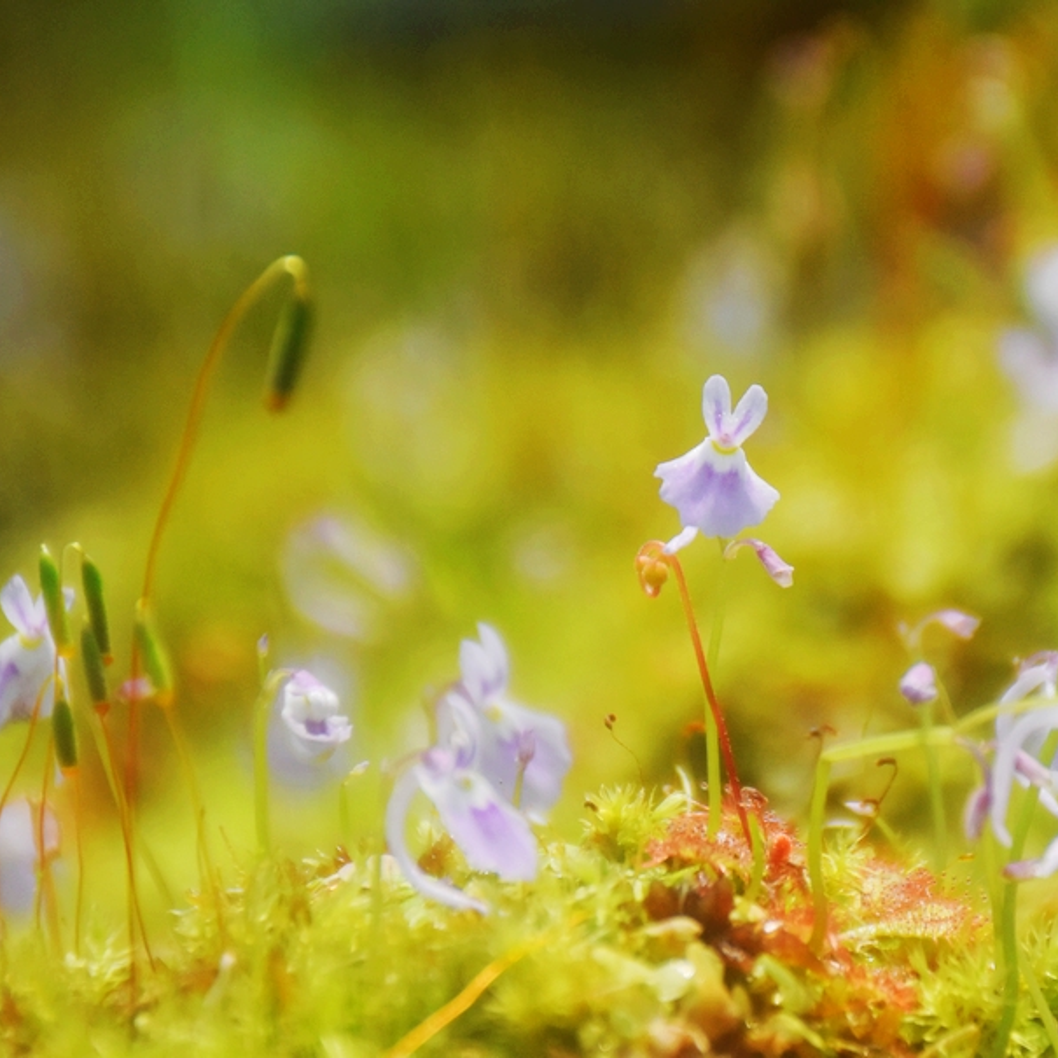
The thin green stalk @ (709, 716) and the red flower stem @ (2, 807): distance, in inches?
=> The distance is about 0.9 inches.
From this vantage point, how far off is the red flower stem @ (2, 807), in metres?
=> That's 0.047 metres.
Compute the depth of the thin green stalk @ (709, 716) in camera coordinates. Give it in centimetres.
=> Around 4.7 centimetres.
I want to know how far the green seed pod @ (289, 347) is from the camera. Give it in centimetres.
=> Maybe 4.9 centimetres.
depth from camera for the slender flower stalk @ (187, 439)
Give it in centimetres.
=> Maybe 5.0 centimetres.
